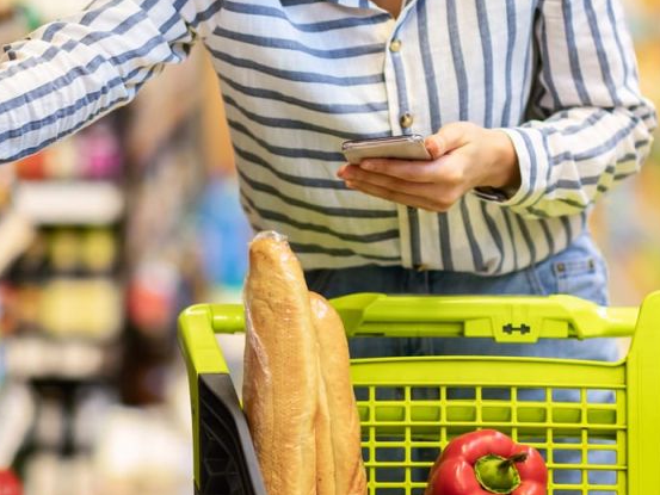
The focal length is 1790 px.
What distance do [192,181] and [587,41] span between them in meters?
7.54

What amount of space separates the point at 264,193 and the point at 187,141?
7067 millimetres

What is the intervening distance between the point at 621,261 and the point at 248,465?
358 inches

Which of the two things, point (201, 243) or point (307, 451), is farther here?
point (201, 243)

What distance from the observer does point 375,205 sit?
2.12 metres

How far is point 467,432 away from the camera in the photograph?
1889 mm

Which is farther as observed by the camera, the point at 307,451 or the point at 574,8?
the point at 574,8

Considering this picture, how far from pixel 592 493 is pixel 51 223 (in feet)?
12.1

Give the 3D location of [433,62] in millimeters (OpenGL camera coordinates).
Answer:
(119, 212, -2058)

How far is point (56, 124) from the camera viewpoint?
190 cm

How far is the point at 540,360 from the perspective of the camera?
1.88m

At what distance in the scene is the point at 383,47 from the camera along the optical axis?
205cm

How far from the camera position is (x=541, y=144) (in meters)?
1.91

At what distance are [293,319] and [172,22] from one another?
21.8 inches

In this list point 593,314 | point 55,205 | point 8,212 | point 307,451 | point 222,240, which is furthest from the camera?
point 222,240

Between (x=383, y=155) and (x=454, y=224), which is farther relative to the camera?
(x=454, y=224)

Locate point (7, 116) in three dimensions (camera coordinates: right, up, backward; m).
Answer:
(-0.33, 0.14, -1.83)

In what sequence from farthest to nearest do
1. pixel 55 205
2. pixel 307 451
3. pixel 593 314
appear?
pixel 55 205
pixel 593 314
pixel 307 451

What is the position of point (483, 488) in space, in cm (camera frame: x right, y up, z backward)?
(14, -23, -173)

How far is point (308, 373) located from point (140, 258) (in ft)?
14.2

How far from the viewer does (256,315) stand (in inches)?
64.7

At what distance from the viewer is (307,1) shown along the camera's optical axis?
2.05 metres

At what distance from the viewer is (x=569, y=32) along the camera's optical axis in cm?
206
